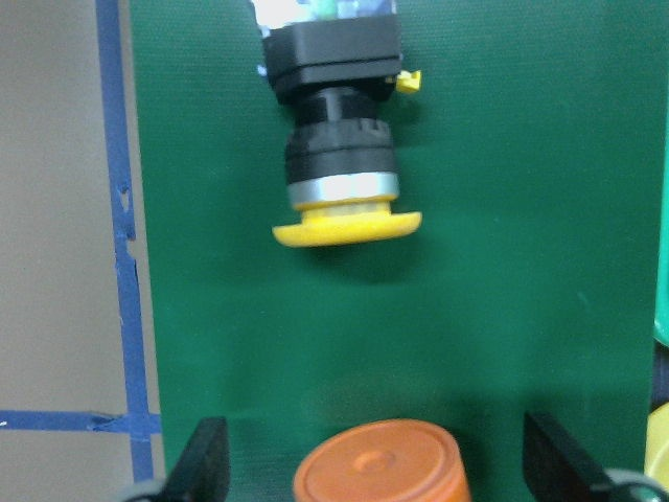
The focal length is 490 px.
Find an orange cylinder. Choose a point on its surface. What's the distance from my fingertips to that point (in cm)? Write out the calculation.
Where the fingertips would meet: at (372, 426), depth ≈ 16.0 cm
Orange cylinder: at (378, 464), depth ≈ 13.3 cm
Ahead = object depth - fingertip depth = 13.3 - 16.0 = -2.7 cm
Right of the fingertips ≈ 0.0 cm
Down from the fingertips ≈ 0.1 cm
Distance = √(ahead² + right² + down²) = √((-2.7)² + 0.0² + 0.1²) = 2.7 cm
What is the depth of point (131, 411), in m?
0.23
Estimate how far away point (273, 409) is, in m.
0.15
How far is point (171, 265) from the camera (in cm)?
14.6
